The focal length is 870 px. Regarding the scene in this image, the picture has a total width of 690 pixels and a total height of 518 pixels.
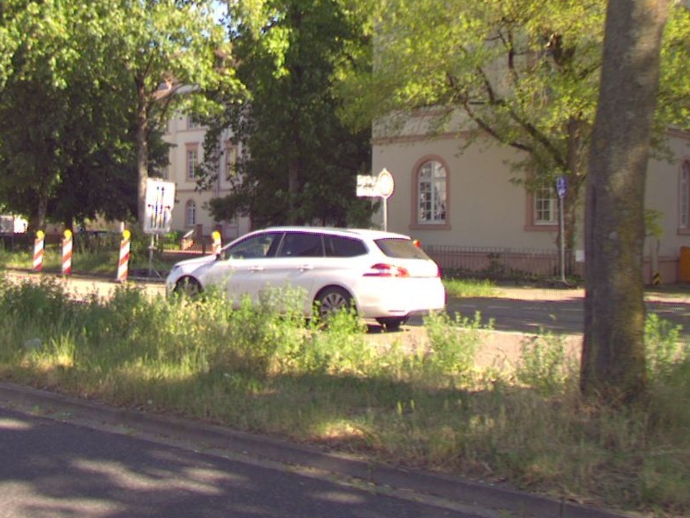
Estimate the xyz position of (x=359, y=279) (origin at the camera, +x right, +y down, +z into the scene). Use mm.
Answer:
(162, 265, 12123)

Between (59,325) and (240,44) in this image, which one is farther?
(240,44)

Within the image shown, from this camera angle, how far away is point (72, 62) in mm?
26515

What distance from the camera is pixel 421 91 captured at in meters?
20.9

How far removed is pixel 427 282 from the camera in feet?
39.9

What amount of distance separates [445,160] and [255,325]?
2342 cm

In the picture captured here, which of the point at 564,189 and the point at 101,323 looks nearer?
the point at 101,323

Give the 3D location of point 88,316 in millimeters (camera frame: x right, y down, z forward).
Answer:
(-2507, 564, 8301)

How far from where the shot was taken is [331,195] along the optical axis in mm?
33118

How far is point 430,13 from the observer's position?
22236mm

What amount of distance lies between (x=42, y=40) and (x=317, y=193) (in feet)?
40.5

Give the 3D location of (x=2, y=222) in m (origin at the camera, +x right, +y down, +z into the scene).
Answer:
(-17.78, -1.77, 43.02)

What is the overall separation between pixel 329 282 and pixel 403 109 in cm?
1350

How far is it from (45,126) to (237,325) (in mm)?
24422

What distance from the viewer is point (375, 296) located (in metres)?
12.0

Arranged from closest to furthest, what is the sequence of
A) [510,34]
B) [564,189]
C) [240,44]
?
[564,189]
[510,34]
[240,44]

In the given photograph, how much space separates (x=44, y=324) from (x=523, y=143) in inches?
737

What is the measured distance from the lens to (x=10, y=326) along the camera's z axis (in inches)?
322

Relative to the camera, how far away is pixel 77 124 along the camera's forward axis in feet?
99.7

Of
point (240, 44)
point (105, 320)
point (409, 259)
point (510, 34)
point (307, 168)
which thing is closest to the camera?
point (105, 320)

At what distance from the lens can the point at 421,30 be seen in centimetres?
2275

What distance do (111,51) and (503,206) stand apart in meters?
13.8

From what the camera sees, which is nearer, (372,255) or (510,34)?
(372,255)
